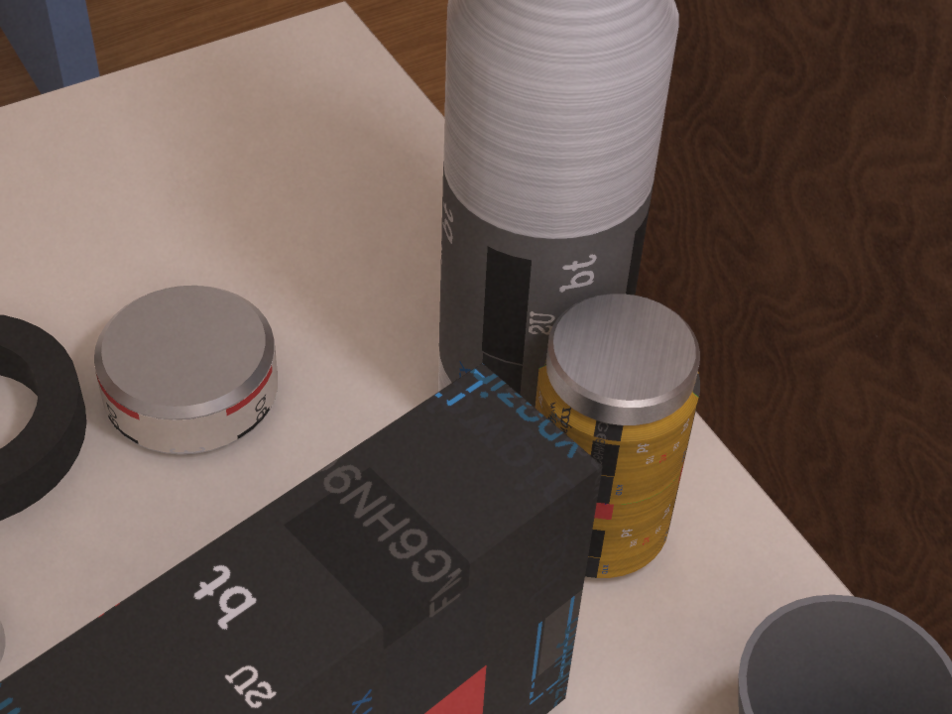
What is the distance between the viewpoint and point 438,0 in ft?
7.47

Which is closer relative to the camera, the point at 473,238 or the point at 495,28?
the point at 495,28

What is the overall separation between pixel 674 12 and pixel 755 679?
0.26 metres

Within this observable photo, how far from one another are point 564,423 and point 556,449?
0.284 feet

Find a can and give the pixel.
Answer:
(186, 369)

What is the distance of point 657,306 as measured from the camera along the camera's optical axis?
62.6cm

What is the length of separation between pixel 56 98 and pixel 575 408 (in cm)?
44.0

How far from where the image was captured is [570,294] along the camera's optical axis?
24.91 inches

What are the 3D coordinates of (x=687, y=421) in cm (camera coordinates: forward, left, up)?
(61.7, -8.6, -2.6)

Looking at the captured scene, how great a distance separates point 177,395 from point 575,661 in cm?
21.9

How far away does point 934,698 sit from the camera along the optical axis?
0.58 metres

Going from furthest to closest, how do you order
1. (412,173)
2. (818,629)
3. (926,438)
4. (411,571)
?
(926,438), (412,173), (818,629), (411,571)

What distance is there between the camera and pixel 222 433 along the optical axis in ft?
2.35

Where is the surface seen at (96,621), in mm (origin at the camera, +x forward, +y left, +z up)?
(475, 118, -82)

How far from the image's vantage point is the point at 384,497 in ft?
1.67

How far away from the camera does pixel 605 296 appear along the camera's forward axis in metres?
0.63

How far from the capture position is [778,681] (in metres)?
0.62

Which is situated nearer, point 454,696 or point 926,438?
point 454,696
